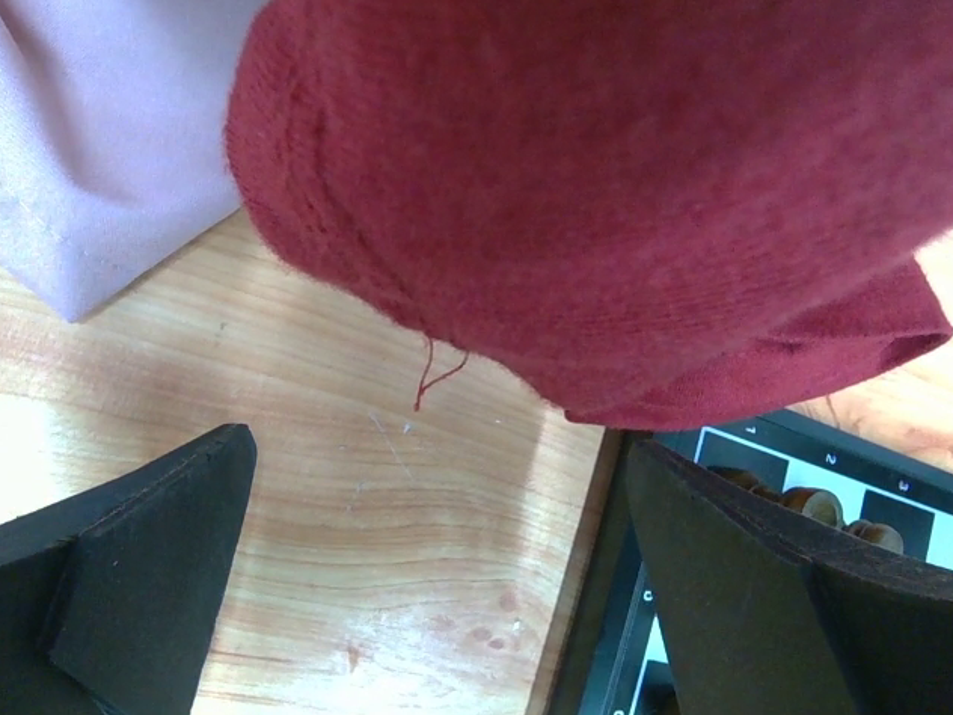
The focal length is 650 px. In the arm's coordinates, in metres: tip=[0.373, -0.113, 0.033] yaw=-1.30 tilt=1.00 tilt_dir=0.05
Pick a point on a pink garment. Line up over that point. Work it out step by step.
Pink garment: pixel (36, 106)
Going straight down, the gripper lands at: (412, 446)
Offset right in the image ≈ -0.084 m
Offset up in the image ≈ 0.065 m
Image right, in the arm's axes = (cos(yaw), sin(yaw)) = (cos(-1.30), sin(-1.30)) = (0.267, -0.964)
Image up, in the arm's axes = (-sin(yaw), cos(yaw)) = (0.964, 0.267)
Move = offset right × image right + offset up × image up = -0.084 × (0.267, -0.964) + 0.065 × (0.964, 0.267) = (0.040, 0.098) m
New position = tip + move = (0.373, -0.113) + (0.040, 0.098) = (0.413, -0.015) m
Distance to move = √(0.040² + 0.098²) = 0.106 m
Already lined up (within 0.02 m)? 0.106 ≥ 0.02, so no
